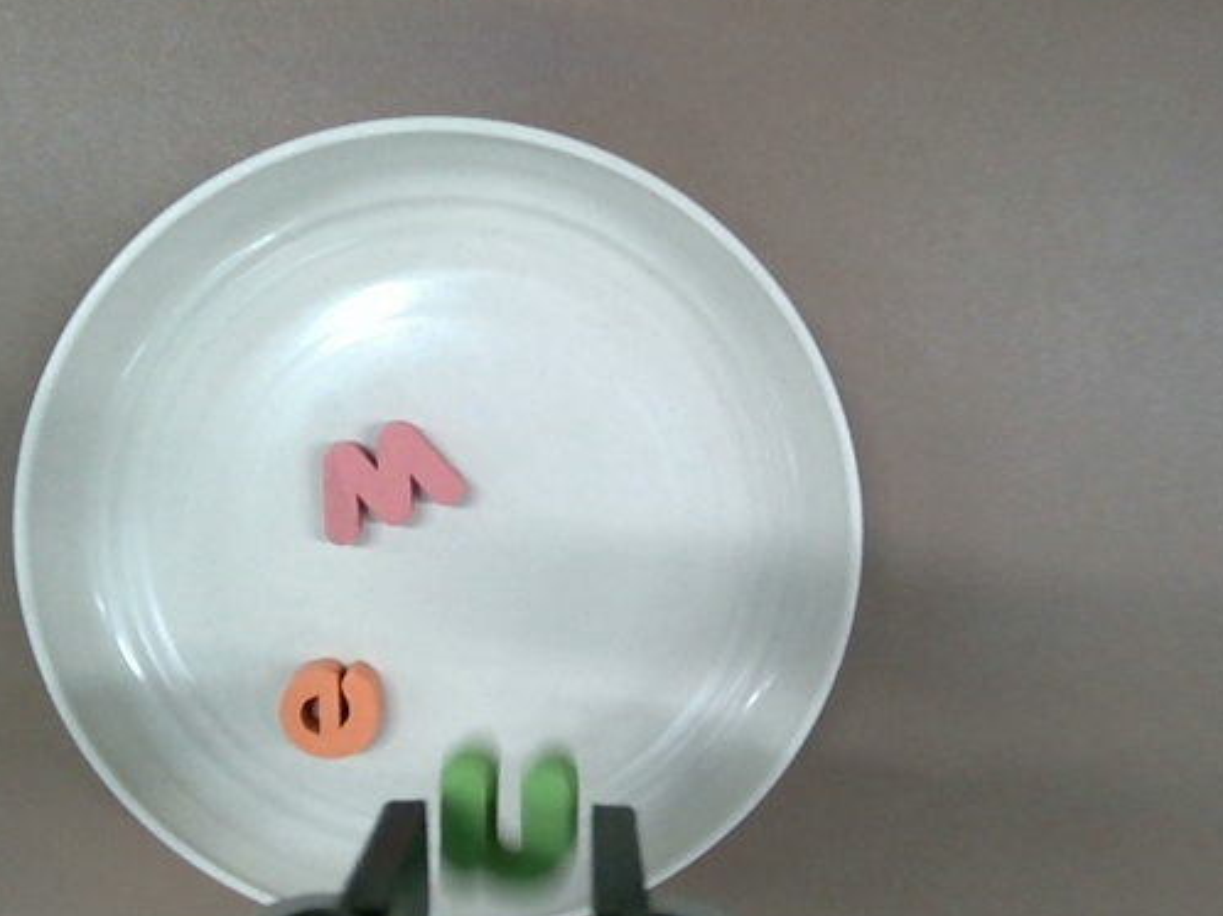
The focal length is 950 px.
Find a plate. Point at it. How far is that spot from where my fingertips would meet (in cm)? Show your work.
Where the fingertips would meet: at (513, 863), depth: about 16.4 cm
Plate: at (647, 416), depth: about 24.0 cm
Ahead = object depth - fingertip depth = 24.0 - 16.4 = 7.6 cm
Right of the fingertips: about 2.9 cm
Down from the fingertips: about -8.5 cm
Straight-line distance = sqrt(ahead^2 + right^2 + down^2) = sqrt(7.6^2 + 2.9^2 + (-8.5)^2) = 11.8 cm
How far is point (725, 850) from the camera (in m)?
0.27
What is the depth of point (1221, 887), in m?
0.28
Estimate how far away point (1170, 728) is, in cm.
27.2
